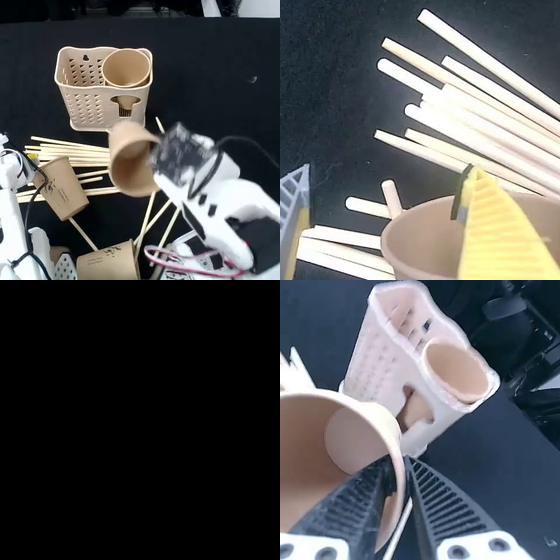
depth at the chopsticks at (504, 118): 18.6 cm
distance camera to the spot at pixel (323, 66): 17.3 cm
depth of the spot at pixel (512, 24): 19.1 cm
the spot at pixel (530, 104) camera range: 19.2 cm
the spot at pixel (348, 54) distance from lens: 17.5 cm
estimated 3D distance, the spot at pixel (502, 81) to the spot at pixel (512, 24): 2.7 cm
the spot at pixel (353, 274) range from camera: 17.8 cm
